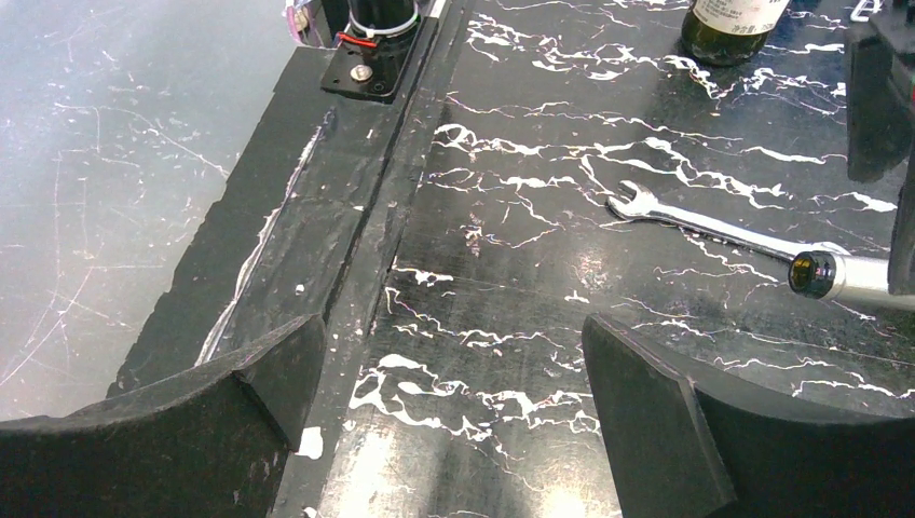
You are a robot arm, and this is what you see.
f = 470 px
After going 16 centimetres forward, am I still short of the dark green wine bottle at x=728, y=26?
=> yep
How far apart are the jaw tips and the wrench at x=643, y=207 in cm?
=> About 25.3 centimetres.
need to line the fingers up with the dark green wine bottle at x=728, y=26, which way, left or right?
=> Should be right.
